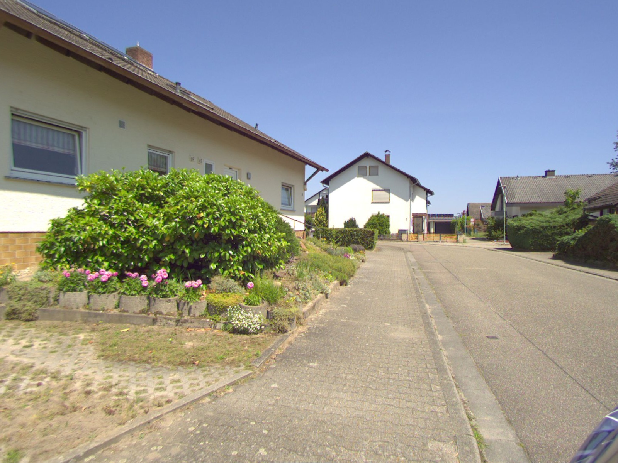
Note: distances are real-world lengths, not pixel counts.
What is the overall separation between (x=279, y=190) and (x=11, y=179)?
409 inches

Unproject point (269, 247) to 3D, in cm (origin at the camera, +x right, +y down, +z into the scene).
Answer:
(-65, 26, 636)

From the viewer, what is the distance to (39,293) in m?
5.05

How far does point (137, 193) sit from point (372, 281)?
629cm

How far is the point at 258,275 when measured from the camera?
217 inches

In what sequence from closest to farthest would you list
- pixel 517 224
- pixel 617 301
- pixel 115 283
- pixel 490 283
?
pixel 115 283, pixel 617 301, pixel 490 283, pixel 517 224

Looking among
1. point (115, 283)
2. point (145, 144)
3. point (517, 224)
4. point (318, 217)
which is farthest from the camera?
point (318, 217)

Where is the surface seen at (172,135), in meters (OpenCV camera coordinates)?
(-3.55, -2.41, 9.93)

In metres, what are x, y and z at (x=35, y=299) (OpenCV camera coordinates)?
(-3.59, 0.86, 5.04)

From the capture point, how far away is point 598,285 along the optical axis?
995 cm

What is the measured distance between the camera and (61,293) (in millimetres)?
5110

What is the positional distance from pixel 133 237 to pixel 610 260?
56.1ft

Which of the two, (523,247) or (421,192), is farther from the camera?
(421,192)

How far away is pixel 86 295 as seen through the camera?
17.0 feet

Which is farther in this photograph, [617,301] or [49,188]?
[617,301]

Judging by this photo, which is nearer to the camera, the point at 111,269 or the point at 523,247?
the point at 111,269

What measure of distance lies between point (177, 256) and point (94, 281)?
43.1 inches

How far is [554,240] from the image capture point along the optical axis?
75.1 feet

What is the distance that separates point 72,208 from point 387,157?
40992mm

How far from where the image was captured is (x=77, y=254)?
5.76 metres

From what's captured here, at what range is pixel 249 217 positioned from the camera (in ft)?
20.4

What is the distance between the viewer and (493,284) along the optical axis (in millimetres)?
9971

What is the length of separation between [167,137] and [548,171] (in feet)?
147
